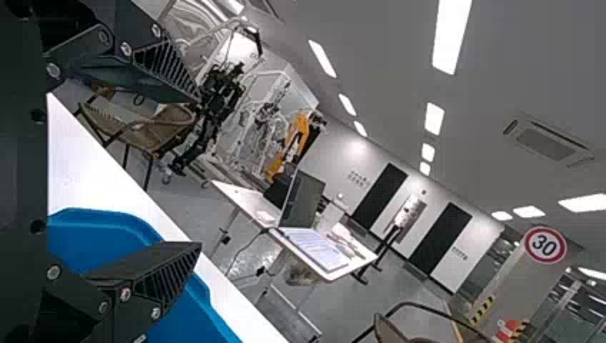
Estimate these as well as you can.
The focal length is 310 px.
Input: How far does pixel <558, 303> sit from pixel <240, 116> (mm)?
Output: 9321 mm
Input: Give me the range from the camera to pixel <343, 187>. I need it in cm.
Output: 866.5 cm
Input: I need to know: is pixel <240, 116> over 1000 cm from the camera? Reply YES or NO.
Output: NO
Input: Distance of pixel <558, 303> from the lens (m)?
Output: 8.092 m
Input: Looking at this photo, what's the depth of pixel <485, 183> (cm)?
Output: 639.3 cm
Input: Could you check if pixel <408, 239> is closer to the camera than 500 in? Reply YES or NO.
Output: YES
